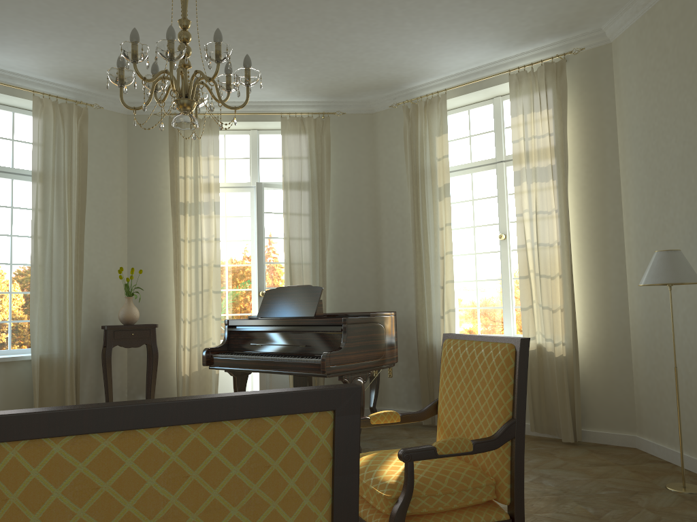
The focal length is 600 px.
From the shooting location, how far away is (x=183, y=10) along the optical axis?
3.00m

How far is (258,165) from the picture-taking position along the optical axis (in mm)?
7210

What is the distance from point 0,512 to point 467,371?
212cm

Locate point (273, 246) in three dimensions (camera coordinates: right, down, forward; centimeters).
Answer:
(-86, -17, 694)

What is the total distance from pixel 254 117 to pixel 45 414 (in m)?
6.35

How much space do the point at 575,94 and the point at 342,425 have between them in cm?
519

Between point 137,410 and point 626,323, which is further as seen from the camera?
point 626,323

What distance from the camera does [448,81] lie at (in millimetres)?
6313

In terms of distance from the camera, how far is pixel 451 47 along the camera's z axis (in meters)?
5.57

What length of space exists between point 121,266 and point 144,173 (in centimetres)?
108

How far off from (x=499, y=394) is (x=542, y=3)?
11.8 ft

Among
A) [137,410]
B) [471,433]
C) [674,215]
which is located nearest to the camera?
[137,410]

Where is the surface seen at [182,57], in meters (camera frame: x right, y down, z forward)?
(-0.74, -0.91, 2.69)

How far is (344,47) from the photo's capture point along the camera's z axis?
5493 mm

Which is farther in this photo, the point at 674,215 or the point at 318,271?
the point at 318,271

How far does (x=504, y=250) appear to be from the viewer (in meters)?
6.20

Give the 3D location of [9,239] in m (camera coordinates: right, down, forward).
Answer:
(-3.43, -0.22, 6.11)

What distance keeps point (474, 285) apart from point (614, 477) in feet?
8.56

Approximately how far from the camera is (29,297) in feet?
20.4

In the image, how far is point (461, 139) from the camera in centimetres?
662

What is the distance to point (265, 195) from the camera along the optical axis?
6941mm

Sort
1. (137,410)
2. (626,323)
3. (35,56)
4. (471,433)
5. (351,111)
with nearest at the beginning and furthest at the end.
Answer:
(137,410)
(471,433)
(626,323)
(35,56)
(351,111)

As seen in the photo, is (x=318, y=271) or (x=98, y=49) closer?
(x=98, y=49)
